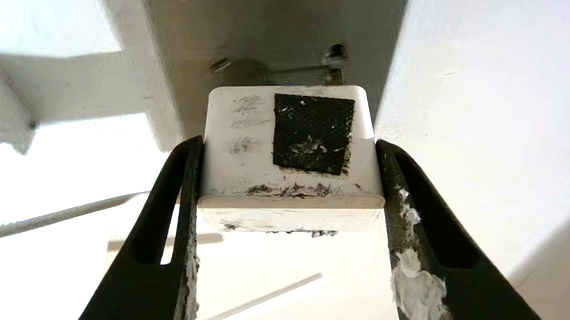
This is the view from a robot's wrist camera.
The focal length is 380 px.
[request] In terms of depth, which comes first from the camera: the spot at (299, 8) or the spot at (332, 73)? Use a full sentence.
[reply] Between the spot at (299, 8) and the spot at (332, 73), the one closer to the camera is the spot at (299, 8).
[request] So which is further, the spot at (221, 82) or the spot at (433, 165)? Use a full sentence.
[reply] As for the spot at (221, 82) and the spot at (433, 165), the farther away is the spot at (433, 165).
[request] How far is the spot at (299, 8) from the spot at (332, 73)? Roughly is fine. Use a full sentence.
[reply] The actual distance between the spot at (299, 8) and the spot at (332, 73) is close to 3cm.
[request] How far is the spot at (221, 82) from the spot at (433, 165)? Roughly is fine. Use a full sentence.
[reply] Taking depth into account, the spot at (221, 82) and the spot at (433, 165) are 14cm apart.
